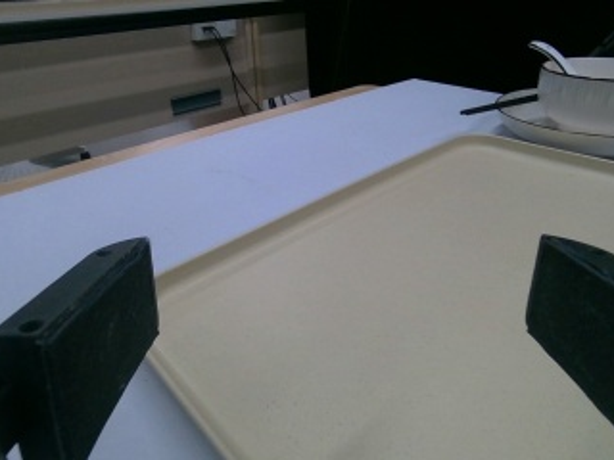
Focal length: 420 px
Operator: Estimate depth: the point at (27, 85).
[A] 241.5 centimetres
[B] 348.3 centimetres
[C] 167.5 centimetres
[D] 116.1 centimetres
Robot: D
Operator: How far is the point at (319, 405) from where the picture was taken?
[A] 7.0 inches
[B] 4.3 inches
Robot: A
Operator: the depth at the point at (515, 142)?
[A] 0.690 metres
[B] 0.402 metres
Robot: B
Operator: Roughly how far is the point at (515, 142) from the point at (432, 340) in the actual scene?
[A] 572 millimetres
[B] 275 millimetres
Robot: B
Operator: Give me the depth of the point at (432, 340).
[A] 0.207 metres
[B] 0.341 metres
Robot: A
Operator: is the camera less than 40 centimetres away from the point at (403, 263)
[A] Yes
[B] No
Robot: A
